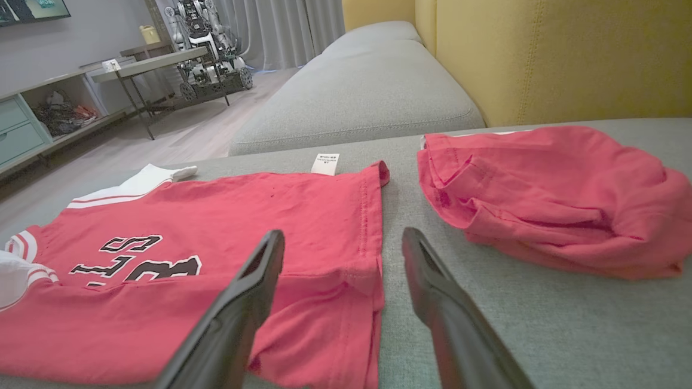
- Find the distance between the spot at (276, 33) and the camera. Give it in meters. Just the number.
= 3.275
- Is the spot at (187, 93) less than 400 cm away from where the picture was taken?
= Yes
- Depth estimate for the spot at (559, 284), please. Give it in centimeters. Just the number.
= 18.2
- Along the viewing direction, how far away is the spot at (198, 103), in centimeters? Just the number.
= 241.0
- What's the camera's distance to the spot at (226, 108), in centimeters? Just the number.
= 231.8
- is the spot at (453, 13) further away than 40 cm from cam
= Yes
